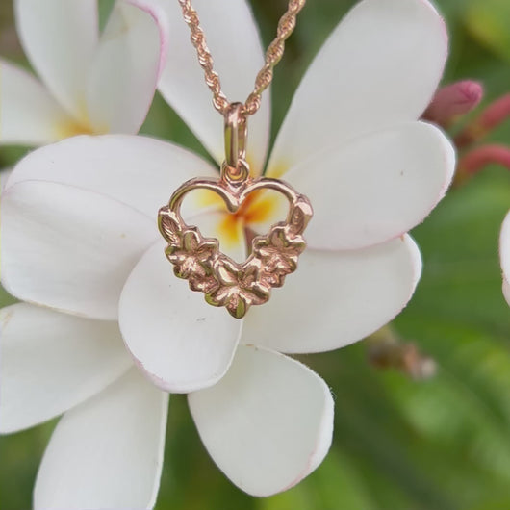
Could you estimate how far the surface at (272, 259) is from the camera in cm? Tell me briefly.
Somewhere near 14.5cm.

distance the pink flower bud at (453, 102) and the pendant bail at (235, 144)
I need it in cm. Tell me briefly.
Straight line: 3.4cm.

Is the pink flower bud at (453, 102) less than 8cm from the camera? (yes/no)
no

the depth at the pendant bail in cm? Tell me briefly.
Roughly 14.7cm.

what is distance of the rose gold pendant at (264, 247) to the camera
I need it in cm. Tell me briefly.
Looks like 14.6cm.

Determine whether the surface at (180, 316) is positioned at a distance of less than 29cm from the camera. (yes/no)
yes

Depth estimate for the surface at (495, 354), please. I need it in cm. Tell me briefly.
Its depth is about 20.1cm.

